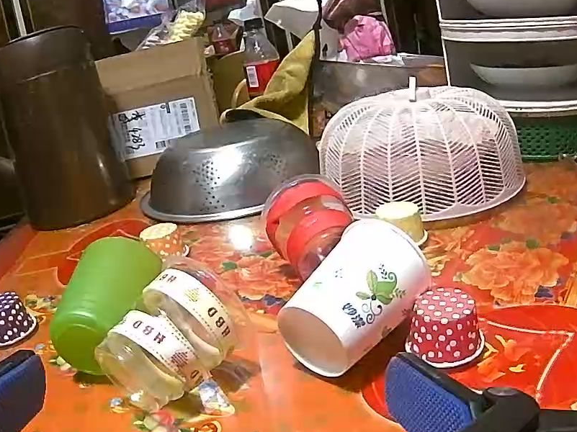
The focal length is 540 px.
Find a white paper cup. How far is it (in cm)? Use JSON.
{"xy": [361, 292], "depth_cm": 29.4}
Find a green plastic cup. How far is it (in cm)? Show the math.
Location: (113, 272)
Edges: (63, 358), (135, 239)
Size in pixels = sqrt((135 - 63)**2 + (358 - 239)**2) = 139 px
Real size ~ 10.1 cm
Distance = focal length * real size / size in pixels = 540 * 10.1 / 139 = 39.2 cm
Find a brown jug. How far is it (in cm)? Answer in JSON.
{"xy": [69, 175], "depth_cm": 69.4}
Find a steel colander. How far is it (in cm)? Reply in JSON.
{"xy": [217, 175], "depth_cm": 62.3}
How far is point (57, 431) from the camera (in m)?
0.320
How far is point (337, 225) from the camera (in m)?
0.381
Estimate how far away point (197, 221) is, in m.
0.610
